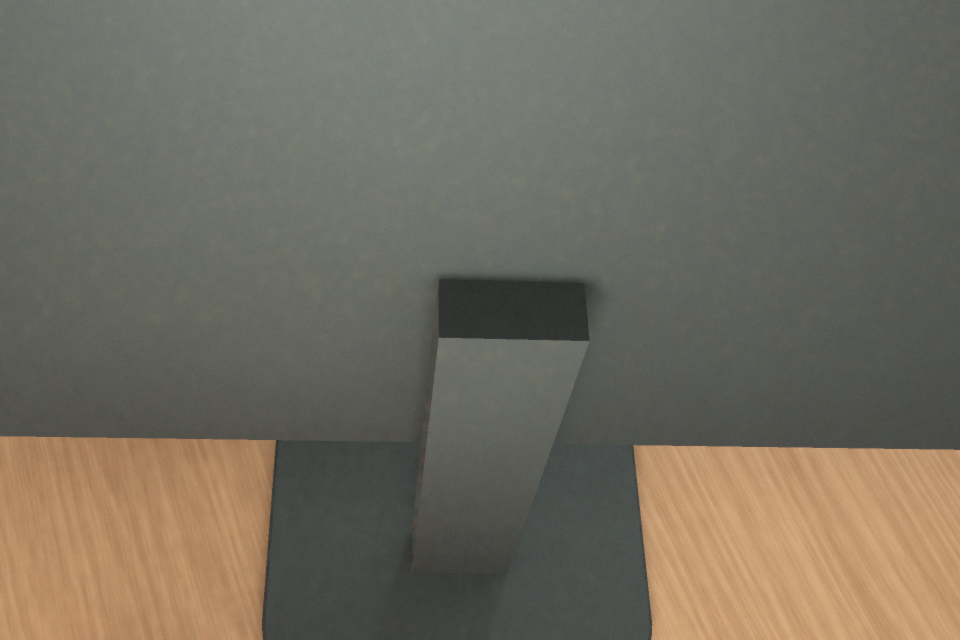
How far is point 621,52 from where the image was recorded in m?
0.308

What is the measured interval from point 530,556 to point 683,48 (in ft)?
1.283

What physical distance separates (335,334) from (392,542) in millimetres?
227

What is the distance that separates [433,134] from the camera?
33.6cm

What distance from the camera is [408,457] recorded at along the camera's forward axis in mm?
658

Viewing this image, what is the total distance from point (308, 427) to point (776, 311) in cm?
22.2

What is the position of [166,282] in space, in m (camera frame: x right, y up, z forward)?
(-0.116, 0.014, 0.404)

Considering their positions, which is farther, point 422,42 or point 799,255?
point 799,255

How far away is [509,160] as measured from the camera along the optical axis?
34.8cm

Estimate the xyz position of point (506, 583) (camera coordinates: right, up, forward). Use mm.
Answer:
(15, -151, 624)

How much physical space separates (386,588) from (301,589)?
1.87 inches

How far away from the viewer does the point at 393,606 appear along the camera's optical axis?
2.005 feet

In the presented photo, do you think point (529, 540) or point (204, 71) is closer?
point (204, 71)

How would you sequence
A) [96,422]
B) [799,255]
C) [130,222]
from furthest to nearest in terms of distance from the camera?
[96,422], [799,255], [130,222]

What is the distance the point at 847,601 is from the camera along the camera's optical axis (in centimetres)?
64.7

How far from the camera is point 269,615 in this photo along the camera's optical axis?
0.602 metres

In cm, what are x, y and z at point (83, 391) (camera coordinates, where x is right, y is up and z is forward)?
(-17.4, -3.1, 47.7)

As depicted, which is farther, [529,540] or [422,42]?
[529,540]

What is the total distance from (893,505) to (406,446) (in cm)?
30.7

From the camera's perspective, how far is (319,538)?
62.7cm

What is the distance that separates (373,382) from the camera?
47.7 centimetres

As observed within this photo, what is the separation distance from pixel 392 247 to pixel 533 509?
302mm

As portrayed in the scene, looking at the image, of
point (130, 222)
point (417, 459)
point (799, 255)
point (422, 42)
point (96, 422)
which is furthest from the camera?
point (417, 459)
